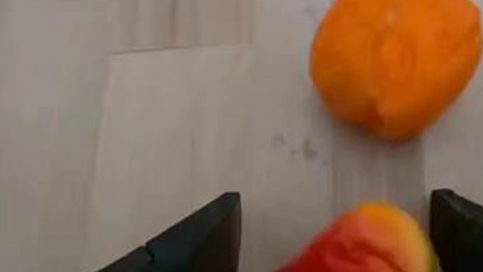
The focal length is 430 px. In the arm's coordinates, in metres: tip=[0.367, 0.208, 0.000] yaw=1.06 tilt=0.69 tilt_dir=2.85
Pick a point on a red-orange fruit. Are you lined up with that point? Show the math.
Red-orange fruit: at (355, 270)
Going straight down, the gripper lands at: (334, 208)
Error right in the picture ≈ 0.005 m
Error up in the picture ≈ -0.015 m
Picture right, in the arm's axes = (cos(yaw), sin(yaw)) = (cos(1.06), sin(1.06)) = (0.489, 0.872)
Picture up, in the arm's axes = (-sin(yaw), cos(yaw)) = (-0.872, 0.489)
Move = error right × picture right + error up × picture up = 0.005 × (0.489, 0.872) + (-0.015) × (-0.872, 0.489) = (0.016, -0.003) m
Goal = tip + move = (0.367, 0.208) + (0.016, -0.003) = (0.383, 0.205) m
Distance to move = √(0.016² + (-0.003)²) = 0.016 m
Lined up (within 0.02 m)? 0.016 < 0.02, so yes
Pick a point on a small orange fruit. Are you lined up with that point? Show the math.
Small orange fruit: at (397, 45)
Going straight down, the gripper lands at: (334, 208)
Error right in the picture ≈ 0.016 m
Error up in the picture ≈ 0.030 m
Picture right, in the arm's axes = (cos(yaw), sin(yaw)) = (cos(1.06), sin(1.06)) = (0.489, 0.872)
Picture up, in the arm's axes = (-sin(yaw), cos(yaw)) = (-0.872, 0.489)
Move = error right × picture right + error up × picture up = 0.016 × (0.489, 0.872) + 0.030 × (-0.872, 0.489) = (-0.018, 0.029) m
Goal = tip + move = (0.367, 0.208) + (-0.018, 0.029) = (0.349, 0.237) m
Distance to move = √((-0.018)² + 0.029²) = 0.034 m
Lined up (within 0.02 m)? 0.034 ≥ 0.02, so no
